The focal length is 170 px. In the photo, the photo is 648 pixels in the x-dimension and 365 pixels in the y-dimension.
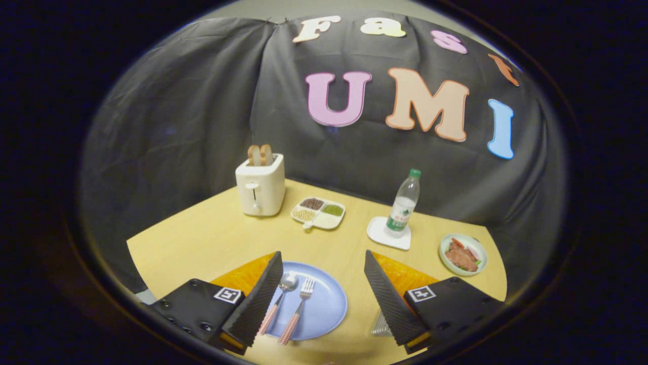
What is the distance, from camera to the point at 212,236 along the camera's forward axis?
0.38 m

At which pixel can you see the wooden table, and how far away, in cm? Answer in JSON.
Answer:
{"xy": [212, 238], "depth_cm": 37.4}

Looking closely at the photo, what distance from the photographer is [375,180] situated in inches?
27.79

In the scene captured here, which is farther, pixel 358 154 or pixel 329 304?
pixel 358 154

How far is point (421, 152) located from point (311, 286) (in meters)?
0.62

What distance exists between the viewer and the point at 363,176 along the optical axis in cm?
72.2

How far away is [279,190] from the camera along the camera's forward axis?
54.8cm

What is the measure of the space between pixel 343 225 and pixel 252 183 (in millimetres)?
319

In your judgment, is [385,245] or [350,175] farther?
[350,175]

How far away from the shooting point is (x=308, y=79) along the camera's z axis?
23.94 inches

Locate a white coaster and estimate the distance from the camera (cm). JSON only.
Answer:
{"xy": [386, 236], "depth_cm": 47.0}

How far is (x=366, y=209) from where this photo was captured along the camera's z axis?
2.040 feet

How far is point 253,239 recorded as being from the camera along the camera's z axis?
41.0 centimetres

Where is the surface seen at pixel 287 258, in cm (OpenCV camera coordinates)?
(-9.8, 19.4, 36.4)

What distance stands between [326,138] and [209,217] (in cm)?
60.2

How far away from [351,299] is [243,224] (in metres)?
0.39

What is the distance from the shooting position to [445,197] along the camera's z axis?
0.58m

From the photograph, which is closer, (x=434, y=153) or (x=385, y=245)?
(x=385, y=245)

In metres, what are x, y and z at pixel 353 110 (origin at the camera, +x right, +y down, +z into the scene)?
(0.107, -0.367, 0.606)
